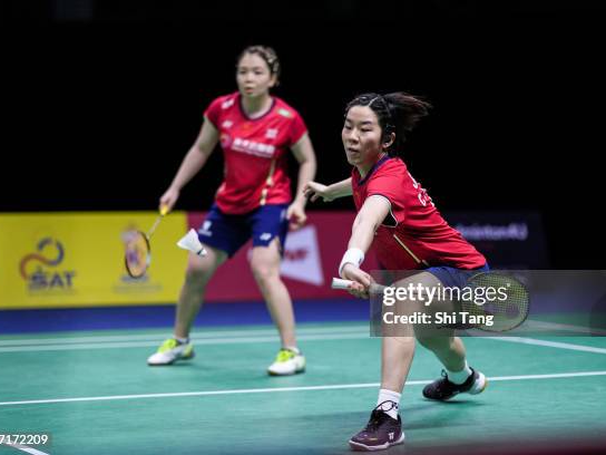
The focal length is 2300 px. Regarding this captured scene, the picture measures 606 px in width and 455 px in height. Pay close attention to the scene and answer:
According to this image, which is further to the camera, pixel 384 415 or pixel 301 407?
pixel 301 407

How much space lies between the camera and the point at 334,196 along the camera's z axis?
1067 centimetres

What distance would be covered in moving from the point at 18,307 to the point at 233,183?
292 inches

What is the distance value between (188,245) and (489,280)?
126 inches

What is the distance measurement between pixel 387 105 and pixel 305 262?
13143mm

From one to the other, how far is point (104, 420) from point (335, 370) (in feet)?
11.4

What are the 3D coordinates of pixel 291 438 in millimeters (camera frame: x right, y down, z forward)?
(-48, 859, 9360)

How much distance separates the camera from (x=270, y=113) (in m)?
13.9

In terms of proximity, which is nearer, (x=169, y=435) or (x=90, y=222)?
(x=169, y=435)

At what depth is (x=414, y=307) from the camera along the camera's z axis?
944 centimetres

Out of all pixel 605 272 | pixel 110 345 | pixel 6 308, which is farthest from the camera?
pixel 605 272

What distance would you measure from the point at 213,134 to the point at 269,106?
0.52 meters

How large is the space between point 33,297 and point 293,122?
297 inches

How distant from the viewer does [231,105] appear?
1402 cm

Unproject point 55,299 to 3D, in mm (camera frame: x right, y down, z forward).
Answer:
(-2272, 659, 21099)

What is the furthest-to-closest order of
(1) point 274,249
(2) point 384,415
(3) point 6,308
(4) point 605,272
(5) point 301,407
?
(4) point 605,272 → (3) point 6,308 → (1) point 274,249 → (5) point 301,407 → (2) point 384,415

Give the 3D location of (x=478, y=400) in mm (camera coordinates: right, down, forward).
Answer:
(862, 852, 11310)

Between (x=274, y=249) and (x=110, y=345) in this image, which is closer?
(x=274, y=249)

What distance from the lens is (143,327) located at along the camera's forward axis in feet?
60.4

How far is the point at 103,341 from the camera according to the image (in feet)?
54.1

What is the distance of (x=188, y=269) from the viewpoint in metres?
13.8

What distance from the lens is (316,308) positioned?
21.4m

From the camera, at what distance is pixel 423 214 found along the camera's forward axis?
32.0 feet
